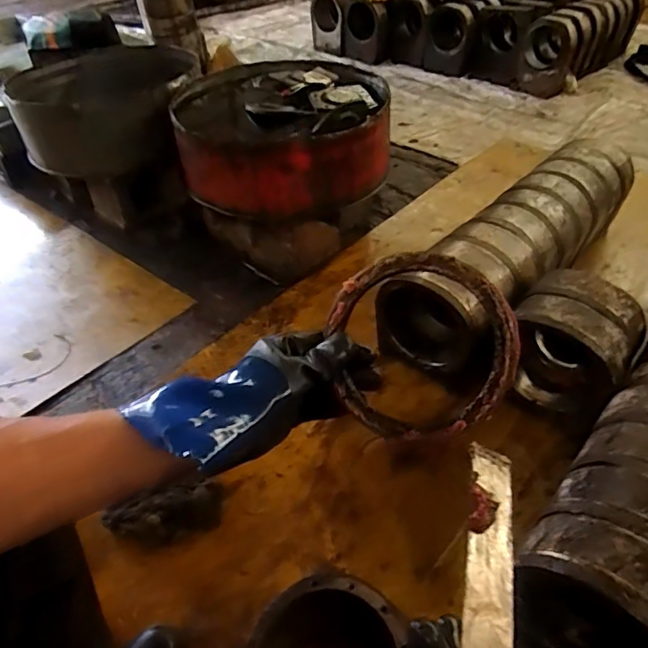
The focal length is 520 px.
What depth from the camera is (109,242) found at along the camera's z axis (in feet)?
4.844

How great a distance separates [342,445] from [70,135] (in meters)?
1.115

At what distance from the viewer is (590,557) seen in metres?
0.610

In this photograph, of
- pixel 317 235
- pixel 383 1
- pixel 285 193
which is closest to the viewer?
pixel 285 193

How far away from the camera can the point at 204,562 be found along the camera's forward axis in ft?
2.814

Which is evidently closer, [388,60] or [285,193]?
[285,193]

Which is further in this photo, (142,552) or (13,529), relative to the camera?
(142,552)

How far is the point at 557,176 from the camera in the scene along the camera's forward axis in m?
1.242

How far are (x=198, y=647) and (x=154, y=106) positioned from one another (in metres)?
1.248

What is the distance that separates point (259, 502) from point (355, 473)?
0.183 m

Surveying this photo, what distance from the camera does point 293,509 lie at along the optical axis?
92.3cm

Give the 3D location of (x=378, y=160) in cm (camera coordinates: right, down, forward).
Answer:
(13.5, -40.2, 129.1)

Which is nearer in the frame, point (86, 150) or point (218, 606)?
point (218, 606)

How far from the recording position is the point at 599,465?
0.729 metres

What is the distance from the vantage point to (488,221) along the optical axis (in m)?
1.145

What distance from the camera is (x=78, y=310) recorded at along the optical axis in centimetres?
129.4

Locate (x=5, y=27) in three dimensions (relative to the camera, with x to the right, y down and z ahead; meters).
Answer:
(-1.392, -1.296, 2.288)

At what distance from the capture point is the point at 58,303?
132.0 cm

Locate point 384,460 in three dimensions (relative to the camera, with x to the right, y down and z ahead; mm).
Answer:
(113, 258, 986)

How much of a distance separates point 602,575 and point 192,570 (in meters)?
0.598

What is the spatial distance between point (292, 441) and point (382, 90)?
0.913m

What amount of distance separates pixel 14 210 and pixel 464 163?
1.503 meters

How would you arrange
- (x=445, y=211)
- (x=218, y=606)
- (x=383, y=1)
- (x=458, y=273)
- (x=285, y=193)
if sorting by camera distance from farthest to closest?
(x=383, y=1) → (x=445, y=211) → (x=285, y=193) → (x=218, y=606) → (x=458, y=273)
